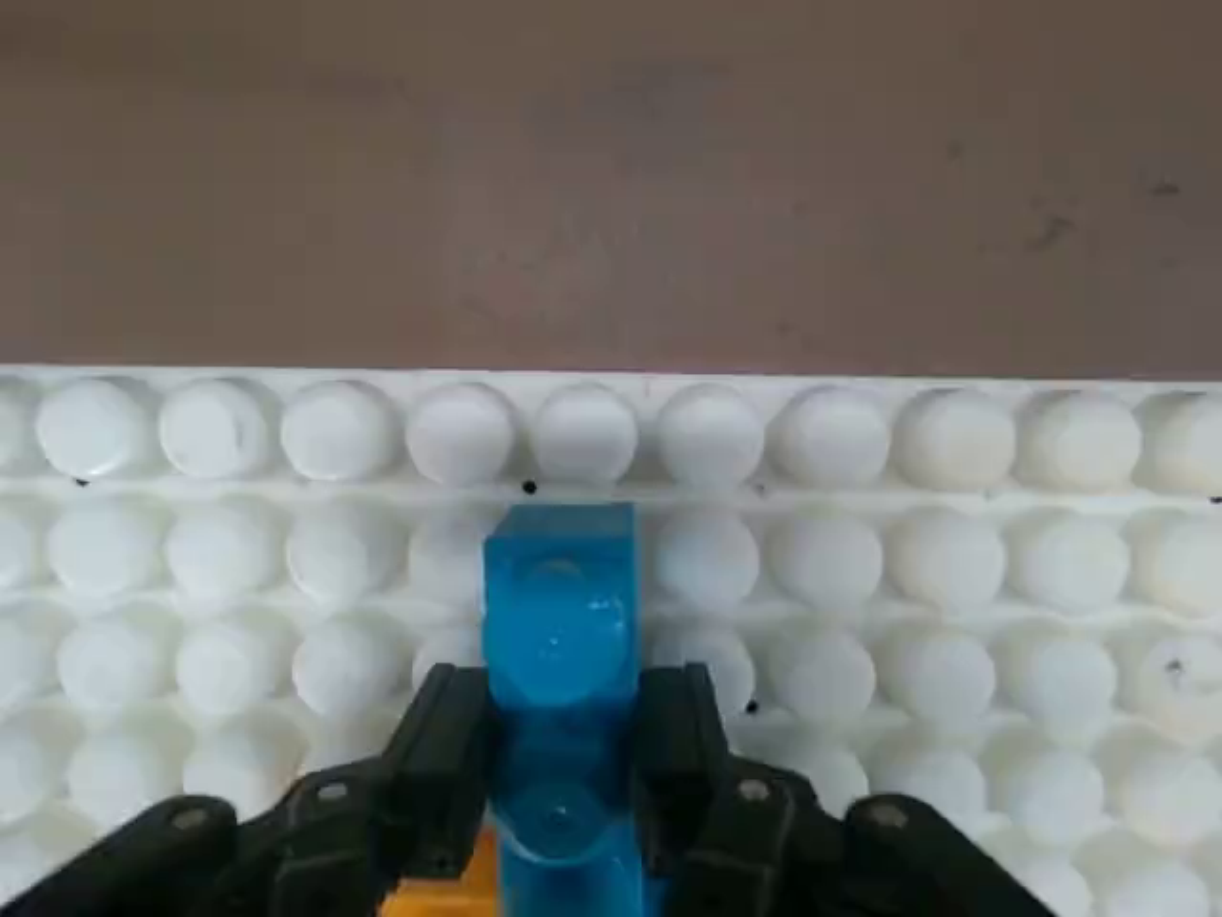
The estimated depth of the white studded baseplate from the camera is 19.8 cm.
